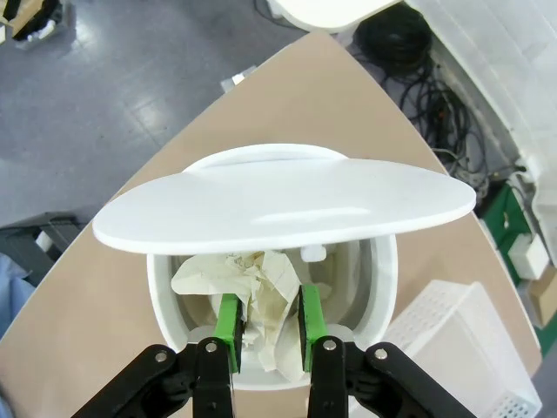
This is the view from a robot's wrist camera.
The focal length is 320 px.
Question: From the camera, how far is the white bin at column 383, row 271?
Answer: 16.7 cm.

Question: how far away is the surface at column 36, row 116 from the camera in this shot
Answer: 105.1 cm.

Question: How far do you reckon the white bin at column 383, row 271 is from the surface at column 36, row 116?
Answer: 150.6 cm.

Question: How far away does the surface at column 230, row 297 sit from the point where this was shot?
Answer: 13.0 cm.

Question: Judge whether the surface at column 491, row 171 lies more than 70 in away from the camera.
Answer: No.

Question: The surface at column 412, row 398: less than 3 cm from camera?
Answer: No.

